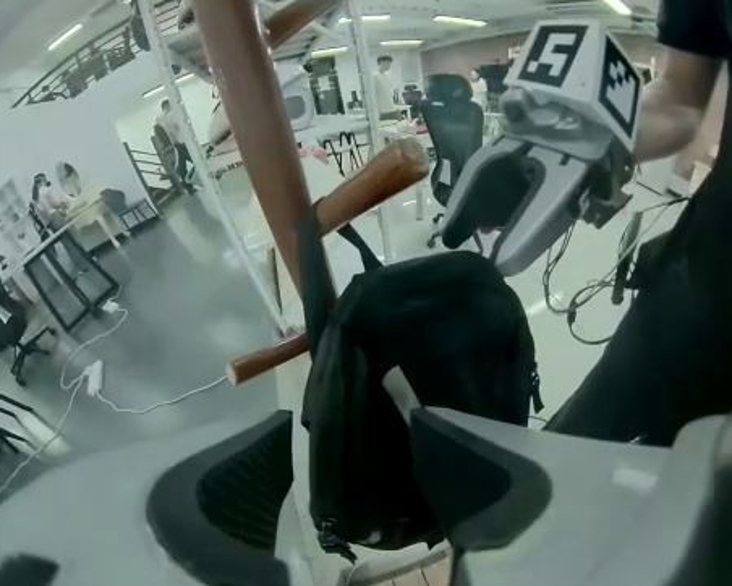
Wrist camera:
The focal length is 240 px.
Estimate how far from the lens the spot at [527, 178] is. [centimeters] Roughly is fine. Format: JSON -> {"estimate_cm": 18}
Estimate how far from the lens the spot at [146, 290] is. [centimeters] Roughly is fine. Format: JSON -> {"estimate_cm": 152}
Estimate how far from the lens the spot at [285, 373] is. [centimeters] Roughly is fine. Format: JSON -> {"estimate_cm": 99}
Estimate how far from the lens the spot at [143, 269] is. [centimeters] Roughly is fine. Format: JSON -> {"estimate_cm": 180}
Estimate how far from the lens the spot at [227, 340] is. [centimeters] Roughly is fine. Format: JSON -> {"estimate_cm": 108}
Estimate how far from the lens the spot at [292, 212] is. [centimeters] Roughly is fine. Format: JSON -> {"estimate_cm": 13}
